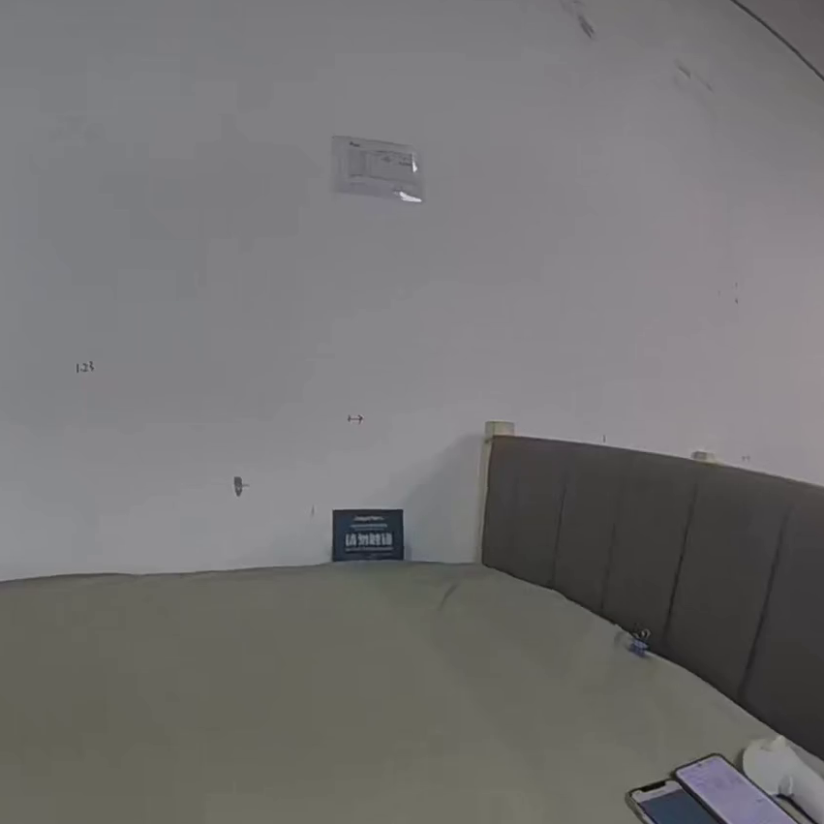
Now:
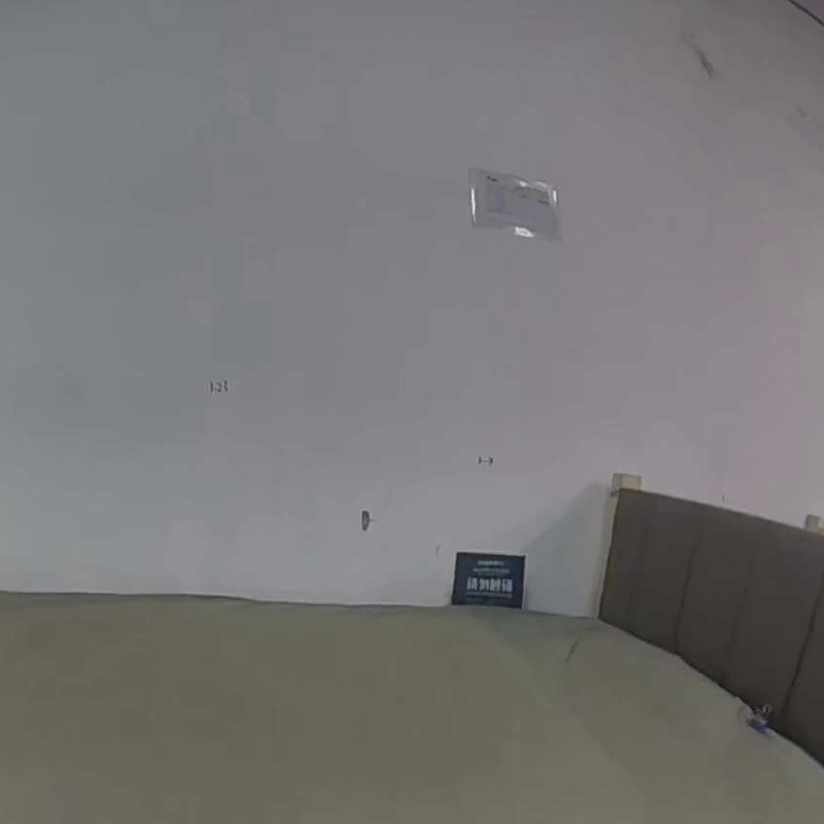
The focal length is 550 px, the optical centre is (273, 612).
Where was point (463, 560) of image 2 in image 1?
[340, 517]
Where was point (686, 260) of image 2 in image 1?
[556, 213]
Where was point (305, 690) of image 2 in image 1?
[174, 654]
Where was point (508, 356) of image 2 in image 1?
[373, 315]
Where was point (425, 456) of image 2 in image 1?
[294, 419]
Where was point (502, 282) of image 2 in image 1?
[364, 243]
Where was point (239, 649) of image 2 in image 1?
[114, 621]
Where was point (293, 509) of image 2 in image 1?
[166, 482]
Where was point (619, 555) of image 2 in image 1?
[495, 501]
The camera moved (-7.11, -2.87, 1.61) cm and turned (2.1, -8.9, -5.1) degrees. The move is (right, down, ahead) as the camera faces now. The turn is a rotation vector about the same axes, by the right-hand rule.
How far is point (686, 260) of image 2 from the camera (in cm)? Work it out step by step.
In image 1: (556, 213)
Lens distortion: too large to triangulate
Depth: about 96.1 cm
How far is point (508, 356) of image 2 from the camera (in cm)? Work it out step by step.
In image 1: (373, 315)
Lens distortion: too large to triangulate
Depth: about 108.4 cm
